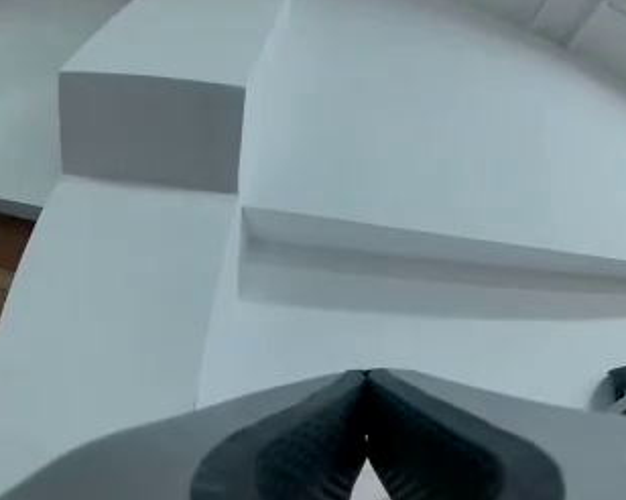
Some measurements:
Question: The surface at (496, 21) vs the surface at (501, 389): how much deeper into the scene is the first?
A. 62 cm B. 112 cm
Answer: A.

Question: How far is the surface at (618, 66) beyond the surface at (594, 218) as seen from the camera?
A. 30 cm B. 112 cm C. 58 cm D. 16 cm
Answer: C.

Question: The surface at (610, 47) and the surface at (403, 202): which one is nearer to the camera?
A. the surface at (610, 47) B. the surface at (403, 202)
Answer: B.

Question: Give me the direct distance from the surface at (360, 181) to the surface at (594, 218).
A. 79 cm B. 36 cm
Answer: A.

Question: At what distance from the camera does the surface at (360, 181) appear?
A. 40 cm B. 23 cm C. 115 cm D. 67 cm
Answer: D.

